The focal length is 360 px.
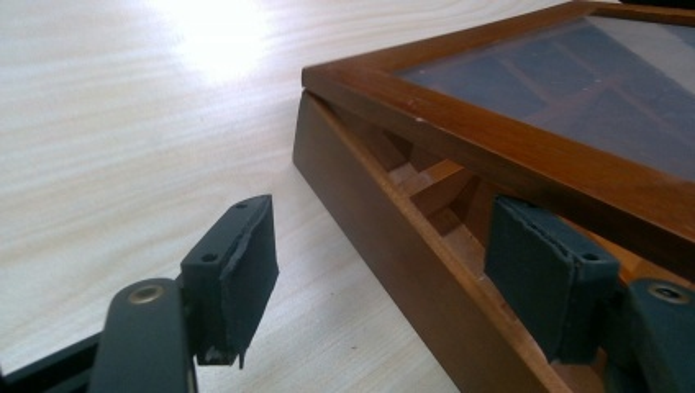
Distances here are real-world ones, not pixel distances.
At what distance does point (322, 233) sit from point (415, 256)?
57 millimetres

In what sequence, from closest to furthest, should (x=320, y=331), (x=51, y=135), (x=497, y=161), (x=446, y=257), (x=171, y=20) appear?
(x=497, y=161), (x=446, y=257), (x=320, y=331), (x=51, y=135), (x=171, y=20)

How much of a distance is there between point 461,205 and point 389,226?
0.221 feet

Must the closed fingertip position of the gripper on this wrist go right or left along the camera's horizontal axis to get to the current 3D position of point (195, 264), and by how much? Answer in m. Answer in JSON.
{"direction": "left", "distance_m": 0.039}

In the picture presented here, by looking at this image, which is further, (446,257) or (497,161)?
(446,257)

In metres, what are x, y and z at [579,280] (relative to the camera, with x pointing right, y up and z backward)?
(0.042, -0.015, -0.064)

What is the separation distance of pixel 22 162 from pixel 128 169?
4.5 cm

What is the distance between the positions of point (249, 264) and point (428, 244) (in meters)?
0.07

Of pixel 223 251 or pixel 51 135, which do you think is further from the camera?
pixel 51 135

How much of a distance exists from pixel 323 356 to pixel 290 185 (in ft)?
0.29

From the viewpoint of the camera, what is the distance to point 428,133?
10.8 centimetres

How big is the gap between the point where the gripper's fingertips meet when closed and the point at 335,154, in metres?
0.06

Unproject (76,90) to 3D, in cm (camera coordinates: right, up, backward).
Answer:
(-15.1, 5.9, -19.6)

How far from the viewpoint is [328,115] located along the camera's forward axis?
0.526 ft

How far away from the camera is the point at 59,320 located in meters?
0.14

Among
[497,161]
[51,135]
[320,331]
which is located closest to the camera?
[497,161]

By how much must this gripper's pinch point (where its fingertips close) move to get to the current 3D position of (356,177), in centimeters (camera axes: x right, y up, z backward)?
(-0.6, 1.5, -4.2)

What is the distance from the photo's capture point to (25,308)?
0.441ft

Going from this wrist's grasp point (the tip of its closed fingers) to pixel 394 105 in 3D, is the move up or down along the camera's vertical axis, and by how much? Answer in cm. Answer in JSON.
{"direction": "up", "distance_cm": 3.8}

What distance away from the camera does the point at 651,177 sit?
83 mm

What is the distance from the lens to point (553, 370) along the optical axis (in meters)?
0.10

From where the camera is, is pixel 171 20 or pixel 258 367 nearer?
pixel 258 367

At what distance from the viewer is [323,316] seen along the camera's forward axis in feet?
0.52

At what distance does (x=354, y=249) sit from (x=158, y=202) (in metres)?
0.10

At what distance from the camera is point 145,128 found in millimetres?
193

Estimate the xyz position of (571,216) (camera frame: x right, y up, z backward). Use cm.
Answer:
(5.2, -0.5, -8.2)

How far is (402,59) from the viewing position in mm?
178
